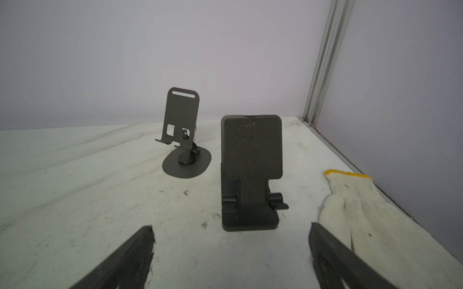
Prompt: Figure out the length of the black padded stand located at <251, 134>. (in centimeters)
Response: 12.6

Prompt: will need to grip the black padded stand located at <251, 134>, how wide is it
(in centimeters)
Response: 6.8

